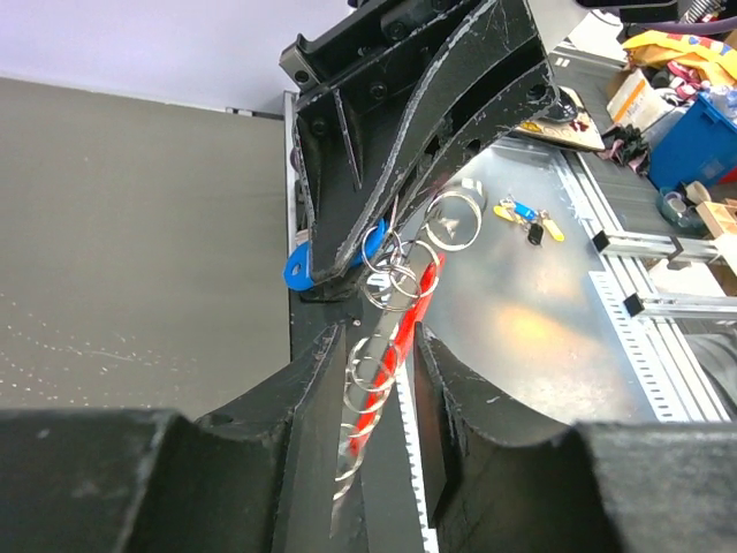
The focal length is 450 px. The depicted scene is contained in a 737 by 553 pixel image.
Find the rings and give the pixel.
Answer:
(386, 288)

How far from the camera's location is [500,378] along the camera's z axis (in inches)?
21.48

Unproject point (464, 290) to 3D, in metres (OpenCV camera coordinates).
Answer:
(0.122, 0.019, 0.610)

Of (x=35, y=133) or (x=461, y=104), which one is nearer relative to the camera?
(x=461, y=104)

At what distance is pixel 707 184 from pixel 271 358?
118.78 inches

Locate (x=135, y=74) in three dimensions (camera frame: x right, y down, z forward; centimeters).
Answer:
(-36.1, -30.6, 67.1)

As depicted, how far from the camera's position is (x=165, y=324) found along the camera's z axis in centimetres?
46.9

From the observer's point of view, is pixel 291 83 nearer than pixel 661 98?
Yes

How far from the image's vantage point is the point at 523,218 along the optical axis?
731 millimetres

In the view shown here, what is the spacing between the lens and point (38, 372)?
0.408 metres

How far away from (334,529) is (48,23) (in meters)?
0.728

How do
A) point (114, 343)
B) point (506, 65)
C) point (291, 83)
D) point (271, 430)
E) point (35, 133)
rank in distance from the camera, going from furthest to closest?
point (291, 83), point (35, 133), point (114, 343), point (506, 65), point (271, 430)

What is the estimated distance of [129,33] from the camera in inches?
24.67

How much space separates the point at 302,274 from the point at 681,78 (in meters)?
3.279

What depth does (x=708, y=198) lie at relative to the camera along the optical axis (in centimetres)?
245.0

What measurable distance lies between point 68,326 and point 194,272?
0.132 meters

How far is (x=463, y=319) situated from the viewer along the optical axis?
1.908 feet

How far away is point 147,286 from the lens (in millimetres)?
488
